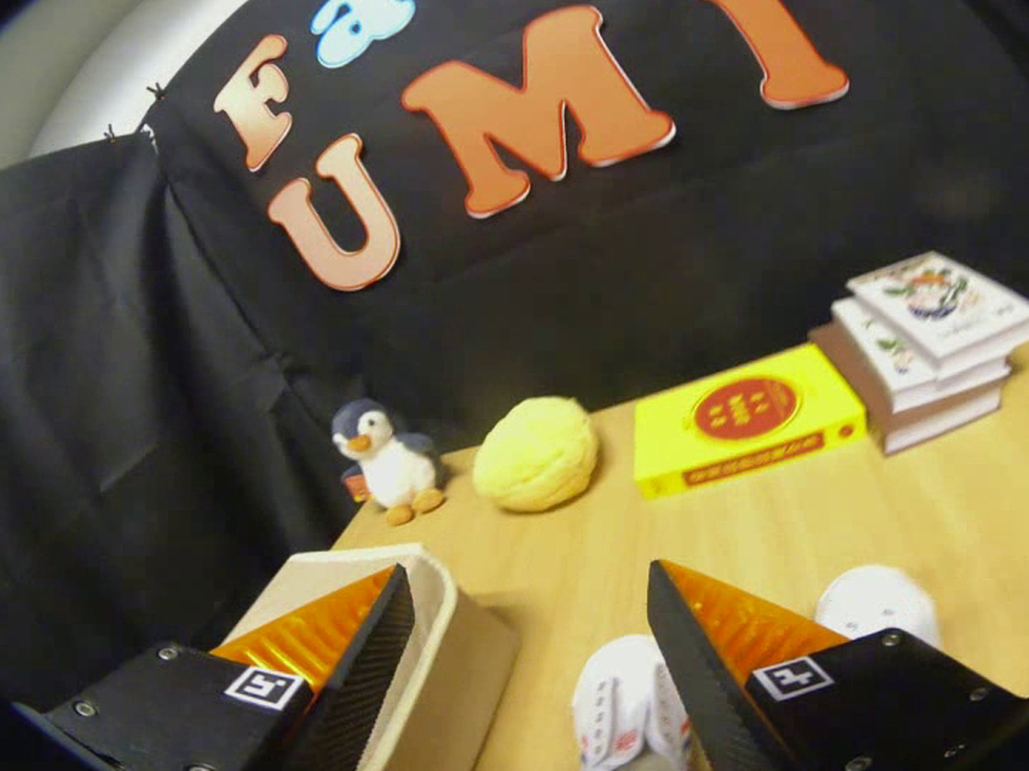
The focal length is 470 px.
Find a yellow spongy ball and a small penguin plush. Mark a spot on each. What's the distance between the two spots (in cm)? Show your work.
Yellow spongy ball: pixel (539, 452), depth ≈ 52.4 cm
Small penguin plush: pixel (399, 463), depth ≈ 68.0 cm
Gap in the image plane ≈ 21.2 cm
Depth gap = 68.0 - 52.4 = 15.6 cm
Distance = sqrt(gap in the image plane^2 + depth gap^2) = sqrt(21.2^2 + 15.6^2) = 26.3 cm
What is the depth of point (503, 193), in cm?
68.0
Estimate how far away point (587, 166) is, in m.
0.617
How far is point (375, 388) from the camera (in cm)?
101.0
